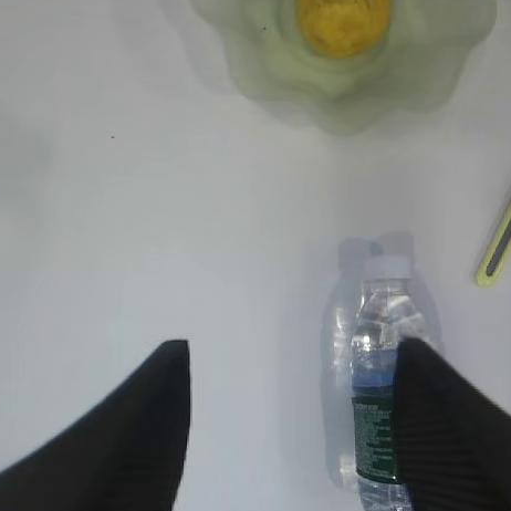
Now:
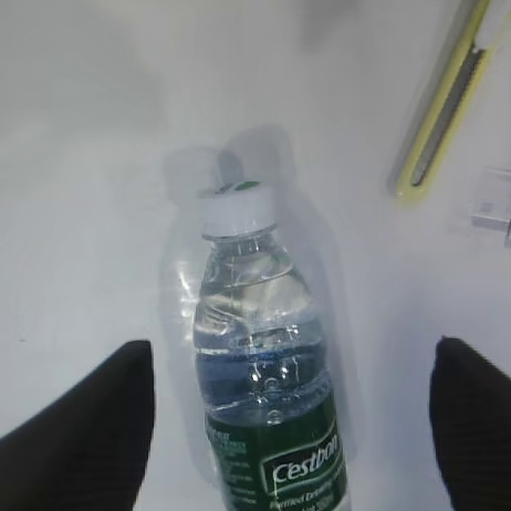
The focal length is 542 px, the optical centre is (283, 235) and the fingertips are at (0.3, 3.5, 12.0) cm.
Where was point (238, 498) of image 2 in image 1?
[378, 456]
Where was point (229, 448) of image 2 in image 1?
[377, 416]
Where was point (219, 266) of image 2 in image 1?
[373, 299]
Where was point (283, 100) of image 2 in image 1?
[410, 217]
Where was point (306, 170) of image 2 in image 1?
[420, 260]
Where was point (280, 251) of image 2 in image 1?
[411, 296]
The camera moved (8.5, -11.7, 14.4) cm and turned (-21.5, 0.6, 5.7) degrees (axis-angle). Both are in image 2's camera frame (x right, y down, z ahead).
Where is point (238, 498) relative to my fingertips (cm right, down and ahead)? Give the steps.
Match in image 1: (378, 456)
Lens distortion: small
Without the rotation = (378, 456) rotated by (21.5, -0.6, -5.7) degrees = (376, 232)
Parallax in y = 232 - 498 = -266 px
Pixels from centre = 232 - 235 = -3 px
Depth = (focal length · move down - pixels from centre · move ahead) / parallax = (542 · (-11.7) - (-3) · 14.4) / (-266) = (-6341.4 - (-43.2)) / (-266) = -6298.2 / (-266) = 23.7 cm
Right of the camera = (x - centre x) · depth / focal length = (238 - 283) · 23.7 / 542 = -2.0 cm
Down from the camera = (y - centre y) · depth / focal length = (498 - 235) · 23.7 / 542 = 11.5 cm
Offset = (right, down, depth) - fingertips = (-2.0, 11.5, 23.7) - (0.3, 3.5, 12.0) = (-2.3, 8.0, 11.7) cm
Between the fingers? no
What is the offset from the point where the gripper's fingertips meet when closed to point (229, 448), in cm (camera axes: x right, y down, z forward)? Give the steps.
Match in image 1: (377, 416)
Lens distortion: small
Without the rotation = (377, 416) rotated by (21.5, -0.6, -5.7) degrees = (374, 197)
Parallax in y = 197 - 448 = -251 px
Pixels from centre = 197 - 235 = -38 px
Depth = (focal length · move down - pixels from centre · move ahead) / parallax = (542 · (-11.7) - (-38) · 14.4) / (-251) = (-6341.4 - (-547.2)) / (-251) = -5794.2 / (-251) = 23.1 cm
Right of the camera = (x - centre x) · depth / focal length = (229 - 283) · 23.1 / 542 = -2.3 cm
Down from the camera = (y - centre y) · depth / focal length = (448 - 235) · 23.1 / 542 = 9.1 cm
Offset = (right, down, depth) - fingertips = (-2.3, 9.1, 23.1) - (0.3, 3.5, 12.0) = (-2.6, 5.6, 11.1) cm
Between the fingers? no
